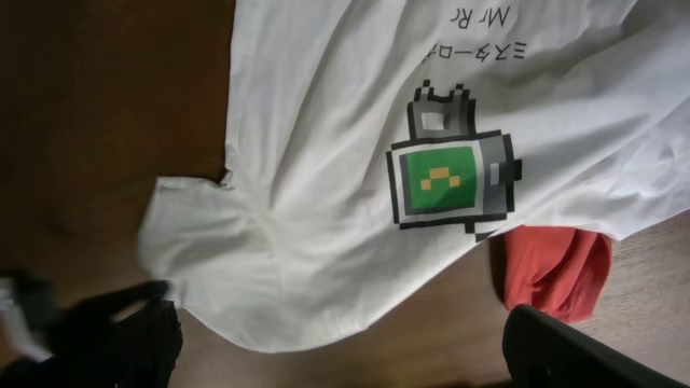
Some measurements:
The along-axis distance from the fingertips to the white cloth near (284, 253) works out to 10 inches.
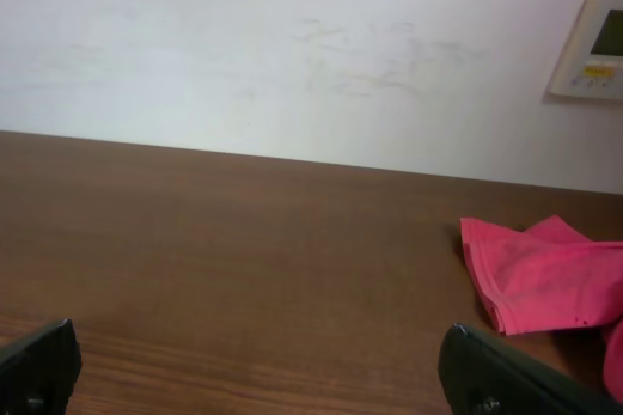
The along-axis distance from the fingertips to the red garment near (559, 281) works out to 8 inches.
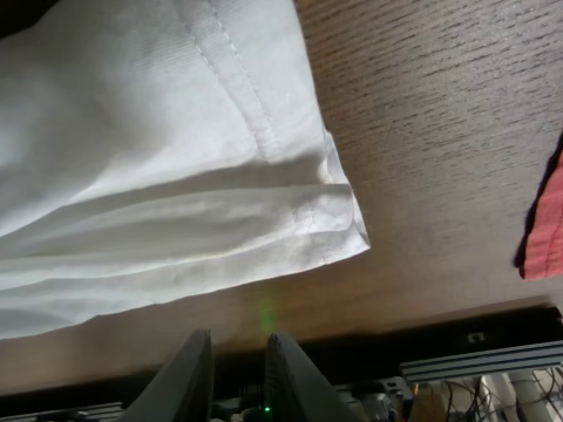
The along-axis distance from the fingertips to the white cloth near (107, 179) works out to 2 inches.
